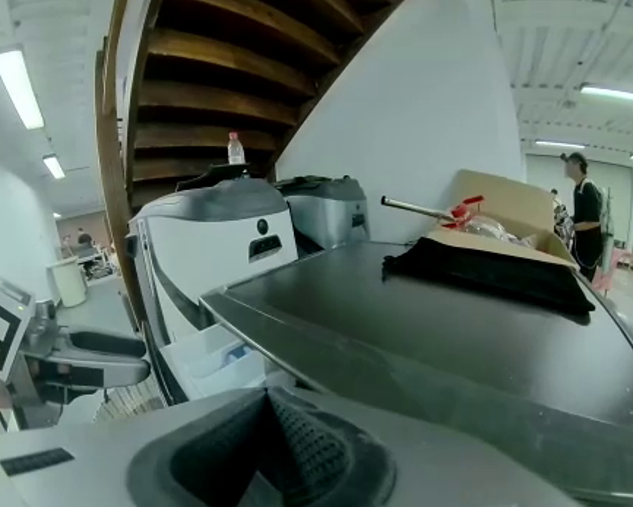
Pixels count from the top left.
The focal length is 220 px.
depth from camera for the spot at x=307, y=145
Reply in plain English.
Roughly 167.4 centimetres from the viewpoint.
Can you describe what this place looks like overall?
It looks like a bright indoor workspace with white walls and long ceiling lights, and a wooden staircase rises above some bulky grey and white machines. A dark, shiny table fills much of the right side, holding a cardboard box and a black item. A few people can be seen in the background.
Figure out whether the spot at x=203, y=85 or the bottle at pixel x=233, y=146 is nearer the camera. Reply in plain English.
Going with the bottle at pixel x=233, y=146.
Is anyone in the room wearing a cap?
Yes, a person on the right.
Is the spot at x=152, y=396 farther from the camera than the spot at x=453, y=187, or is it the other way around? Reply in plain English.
The more distant is the spot at x=453, y=187.
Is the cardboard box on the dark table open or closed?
The cardboard box is open, with its flap raised.
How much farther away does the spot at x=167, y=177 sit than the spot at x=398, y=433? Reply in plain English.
Roughly 126.5 centimetres.
